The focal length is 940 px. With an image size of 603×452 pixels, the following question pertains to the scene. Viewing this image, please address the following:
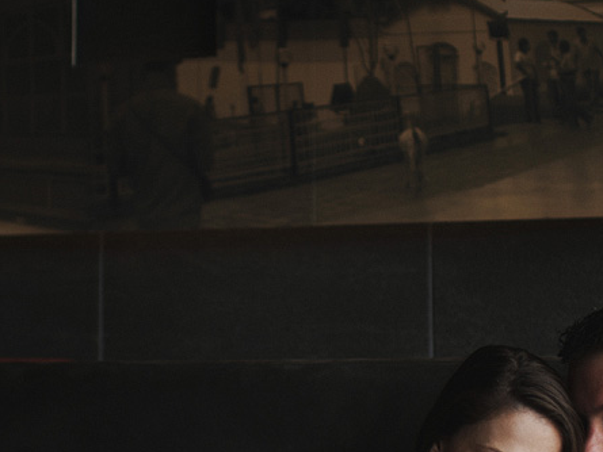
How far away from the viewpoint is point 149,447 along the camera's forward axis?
1.29m

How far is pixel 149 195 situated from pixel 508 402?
2.48 metres

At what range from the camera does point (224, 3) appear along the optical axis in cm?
346

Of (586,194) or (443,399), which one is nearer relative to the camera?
(443,399)

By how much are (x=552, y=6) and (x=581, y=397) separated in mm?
2238

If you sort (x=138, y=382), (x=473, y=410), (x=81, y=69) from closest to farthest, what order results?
(x=473, y=410)
(x=138, y=382)
(x=81, y=69)

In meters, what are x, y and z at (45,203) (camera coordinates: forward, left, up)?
(3.54, 0.97, 0.08)

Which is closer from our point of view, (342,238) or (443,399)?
(443,399)

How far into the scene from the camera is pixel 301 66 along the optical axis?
11.0 ft

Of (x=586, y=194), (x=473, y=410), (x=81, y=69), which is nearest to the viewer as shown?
(x=473, y=410)

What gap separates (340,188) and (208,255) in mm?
525

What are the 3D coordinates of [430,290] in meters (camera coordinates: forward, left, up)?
(3.11, -0.42, -0.21)

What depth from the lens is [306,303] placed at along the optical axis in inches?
125

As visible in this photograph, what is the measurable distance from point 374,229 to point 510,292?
502mm

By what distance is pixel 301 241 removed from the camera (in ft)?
10.7

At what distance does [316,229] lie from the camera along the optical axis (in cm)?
326

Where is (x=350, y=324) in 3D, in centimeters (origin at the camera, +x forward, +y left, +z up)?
(315, -16, -33)

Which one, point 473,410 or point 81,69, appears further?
point 81,69

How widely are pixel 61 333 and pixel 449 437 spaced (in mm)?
2454

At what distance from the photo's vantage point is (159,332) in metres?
3.29

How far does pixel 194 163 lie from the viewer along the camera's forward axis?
342 cm

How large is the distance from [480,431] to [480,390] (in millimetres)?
50

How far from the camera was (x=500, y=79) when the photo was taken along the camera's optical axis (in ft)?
10.4
